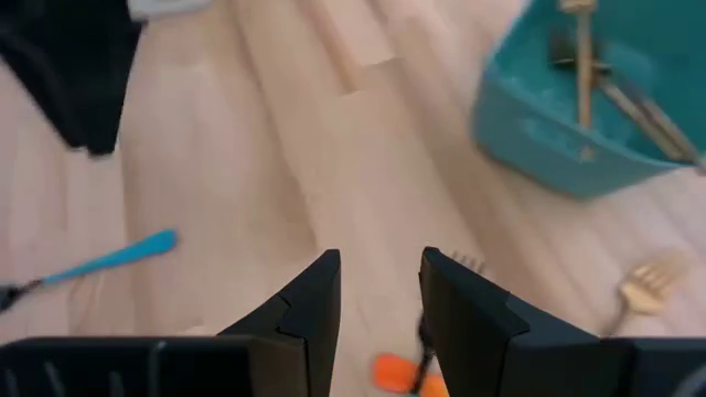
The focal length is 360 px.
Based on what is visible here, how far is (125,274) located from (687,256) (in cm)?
41.2

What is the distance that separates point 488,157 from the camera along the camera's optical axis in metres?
0.30

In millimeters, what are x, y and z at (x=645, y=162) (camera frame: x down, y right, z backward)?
(-22, 168, -200)

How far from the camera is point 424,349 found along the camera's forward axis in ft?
0.77

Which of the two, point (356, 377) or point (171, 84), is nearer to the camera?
point (356, 377)

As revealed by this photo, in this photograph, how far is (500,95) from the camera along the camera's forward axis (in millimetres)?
233

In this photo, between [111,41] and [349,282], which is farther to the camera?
[349,282]

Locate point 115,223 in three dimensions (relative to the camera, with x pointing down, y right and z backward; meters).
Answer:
(0.018, -0.189, -0.285)

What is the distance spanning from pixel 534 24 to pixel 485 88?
0.496 feet

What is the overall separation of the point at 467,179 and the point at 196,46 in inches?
11.94

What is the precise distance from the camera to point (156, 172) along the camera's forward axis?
0.997 feet

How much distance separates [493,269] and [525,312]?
0.669ft

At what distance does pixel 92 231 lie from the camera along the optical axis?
283mm

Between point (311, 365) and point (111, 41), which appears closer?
point (311, 365)

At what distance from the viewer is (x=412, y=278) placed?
256 mm

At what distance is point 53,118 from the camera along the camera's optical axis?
0.20m

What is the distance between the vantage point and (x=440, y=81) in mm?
336
